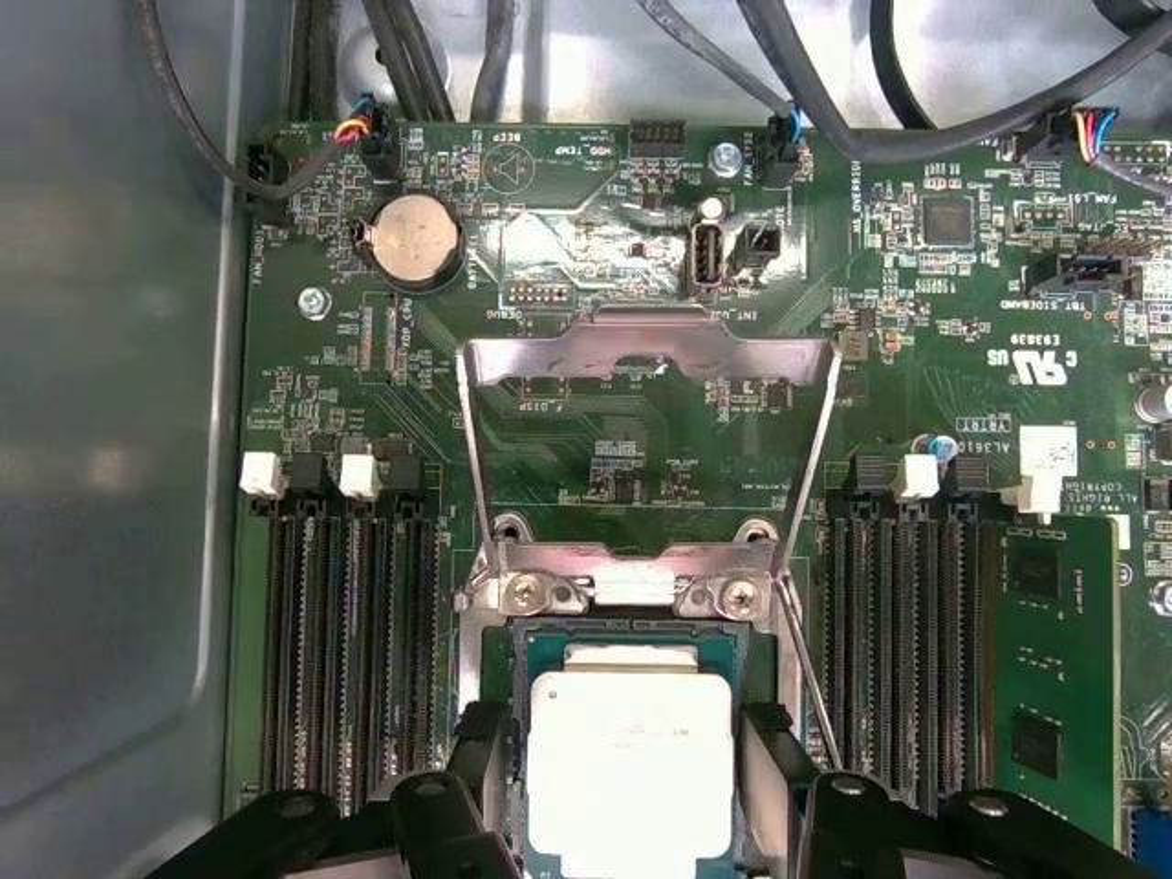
Planning a pinch grasp on the chip @ 945,224: how wide is it, in cm? Answer in JSON. -> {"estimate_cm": 1}
The green motherboard @ 991,640 — depth, in cm? Answer in JSON. -> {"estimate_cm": 15}
In three-dimensional space, how far apart are the green motherboard @ 991,640 and the chip @ 945,224, in cm? Answer in JSON. -> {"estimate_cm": 9}
